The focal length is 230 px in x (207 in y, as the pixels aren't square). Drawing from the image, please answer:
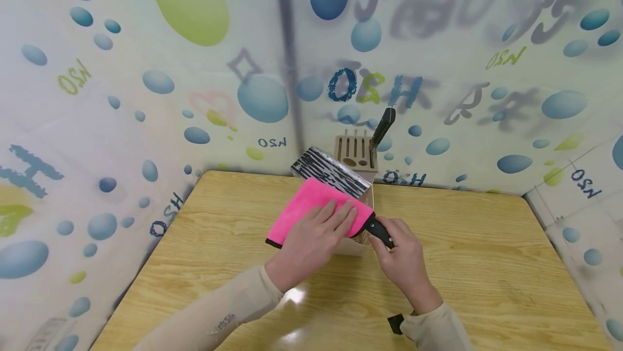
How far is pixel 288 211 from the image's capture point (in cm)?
42.8

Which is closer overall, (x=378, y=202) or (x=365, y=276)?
(x=365, y=276)

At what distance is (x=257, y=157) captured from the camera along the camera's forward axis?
0.686 meters

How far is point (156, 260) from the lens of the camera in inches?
22.40

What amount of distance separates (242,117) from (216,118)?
0.077 meters

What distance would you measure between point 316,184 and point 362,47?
12.19 inches

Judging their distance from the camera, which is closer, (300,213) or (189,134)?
(300,213)

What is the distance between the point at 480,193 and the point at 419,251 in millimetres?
480

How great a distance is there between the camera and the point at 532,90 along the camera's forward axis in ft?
1.524

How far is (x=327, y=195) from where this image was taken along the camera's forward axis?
17.66 inches

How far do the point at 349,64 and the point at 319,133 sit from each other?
0.680 ft

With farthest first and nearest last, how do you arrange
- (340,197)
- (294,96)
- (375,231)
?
(294,96), (340,197), (375,231)

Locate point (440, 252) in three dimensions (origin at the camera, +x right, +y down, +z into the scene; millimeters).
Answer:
(304, 211, 567)

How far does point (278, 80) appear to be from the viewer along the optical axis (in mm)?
492

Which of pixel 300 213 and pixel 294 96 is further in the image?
pixel 294 96

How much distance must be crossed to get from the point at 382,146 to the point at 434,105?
17.0 centimetres

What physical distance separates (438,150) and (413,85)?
232mm

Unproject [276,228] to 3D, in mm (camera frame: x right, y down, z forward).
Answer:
(-71, 107, 417)

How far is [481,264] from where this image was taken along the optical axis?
0.542 meters

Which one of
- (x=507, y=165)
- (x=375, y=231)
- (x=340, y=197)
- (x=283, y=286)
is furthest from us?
(x=507, y=165)

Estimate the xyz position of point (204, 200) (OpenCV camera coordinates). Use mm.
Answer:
(-337, 84, 693)

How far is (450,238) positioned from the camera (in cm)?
59.2

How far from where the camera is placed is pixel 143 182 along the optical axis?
0.534 m
